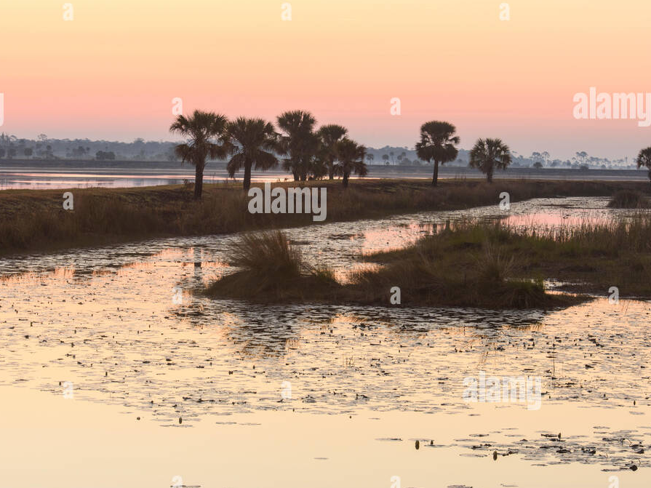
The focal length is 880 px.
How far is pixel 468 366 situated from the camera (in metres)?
14.0

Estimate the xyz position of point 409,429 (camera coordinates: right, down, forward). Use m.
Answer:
(0.97, 2.16, 10.28)

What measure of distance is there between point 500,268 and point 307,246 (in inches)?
608

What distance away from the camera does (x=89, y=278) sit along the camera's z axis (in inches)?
984

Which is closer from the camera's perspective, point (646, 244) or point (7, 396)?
point (7, 396)

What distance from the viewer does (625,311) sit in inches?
792

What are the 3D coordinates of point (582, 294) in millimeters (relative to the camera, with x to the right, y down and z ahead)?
(6559, 1301, 22760)

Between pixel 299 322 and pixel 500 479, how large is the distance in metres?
9.97

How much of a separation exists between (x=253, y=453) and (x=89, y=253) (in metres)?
24.9

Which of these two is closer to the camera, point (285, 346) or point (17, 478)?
point (17, 478)

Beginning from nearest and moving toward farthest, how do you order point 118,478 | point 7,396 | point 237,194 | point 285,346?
point 118,478, point 7,396, point 285,346, point 237,194

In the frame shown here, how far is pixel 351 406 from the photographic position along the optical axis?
11352mm

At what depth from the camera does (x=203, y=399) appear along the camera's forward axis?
1142 centimetres

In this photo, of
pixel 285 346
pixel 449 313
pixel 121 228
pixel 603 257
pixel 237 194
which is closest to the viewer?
pixel 285 346

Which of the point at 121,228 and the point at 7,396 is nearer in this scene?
the point at 7,396

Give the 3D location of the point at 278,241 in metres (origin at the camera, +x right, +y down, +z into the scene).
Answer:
(-1.20, -0.08, 22.47)

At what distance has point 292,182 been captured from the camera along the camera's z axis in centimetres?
7609

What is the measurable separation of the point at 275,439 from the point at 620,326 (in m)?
10.5

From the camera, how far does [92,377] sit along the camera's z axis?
12665 millimetres

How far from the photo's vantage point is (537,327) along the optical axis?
58.8ft

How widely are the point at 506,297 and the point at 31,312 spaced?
10841mm

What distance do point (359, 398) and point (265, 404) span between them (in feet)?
4.30

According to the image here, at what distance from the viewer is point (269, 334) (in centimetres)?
1658
